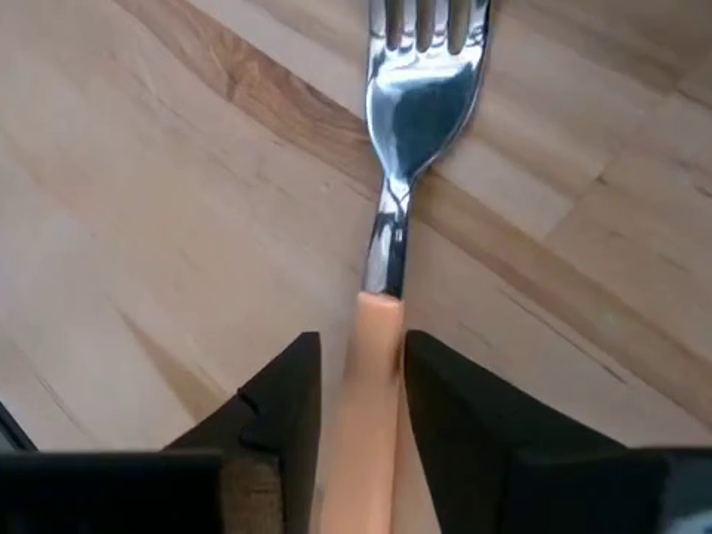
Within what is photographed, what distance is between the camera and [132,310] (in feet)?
0.548

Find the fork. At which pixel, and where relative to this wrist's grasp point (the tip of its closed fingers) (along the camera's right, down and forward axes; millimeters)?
[410, 104], offset (8, -52, -10)

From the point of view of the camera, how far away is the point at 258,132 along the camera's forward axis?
0.404ft

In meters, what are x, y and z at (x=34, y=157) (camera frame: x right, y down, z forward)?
(-0.121, -0.041, 0.172)

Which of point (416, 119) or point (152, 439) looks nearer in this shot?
point (416, 119)

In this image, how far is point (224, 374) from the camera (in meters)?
0.152

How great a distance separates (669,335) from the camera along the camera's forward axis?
92 millimetres

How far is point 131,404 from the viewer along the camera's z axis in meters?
0.182

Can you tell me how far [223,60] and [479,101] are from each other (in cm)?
6.8

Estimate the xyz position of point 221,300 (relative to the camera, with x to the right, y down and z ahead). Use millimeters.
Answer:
(-41, 10, 145)

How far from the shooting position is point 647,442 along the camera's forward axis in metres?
0.099

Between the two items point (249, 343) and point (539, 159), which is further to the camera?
point (249, 343)

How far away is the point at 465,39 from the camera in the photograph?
0.309 feet

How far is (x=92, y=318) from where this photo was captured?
180 mm

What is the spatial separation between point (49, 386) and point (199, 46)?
0.173m

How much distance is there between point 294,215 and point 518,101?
2.32 inches

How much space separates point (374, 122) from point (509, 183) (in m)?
0.031

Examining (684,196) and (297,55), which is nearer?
(684,196)
